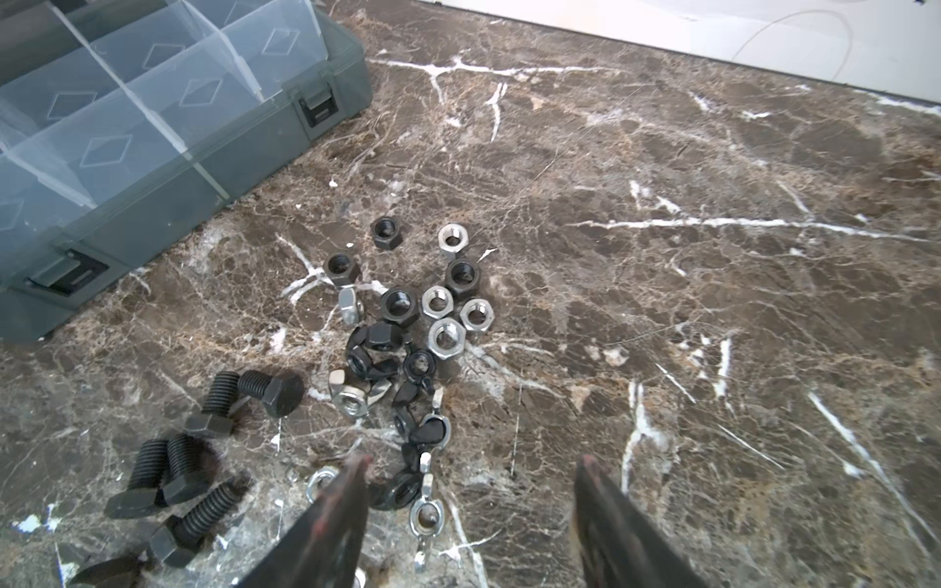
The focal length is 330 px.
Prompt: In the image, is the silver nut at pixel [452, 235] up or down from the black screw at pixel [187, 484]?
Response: Up.

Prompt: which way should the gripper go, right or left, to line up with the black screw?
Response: Left.

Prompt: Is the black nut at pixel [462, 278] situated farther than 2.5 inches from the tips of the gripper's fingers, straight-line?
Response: Yep.

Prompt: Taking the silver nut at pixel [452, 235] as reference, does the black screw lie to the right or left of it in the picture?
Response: Left.

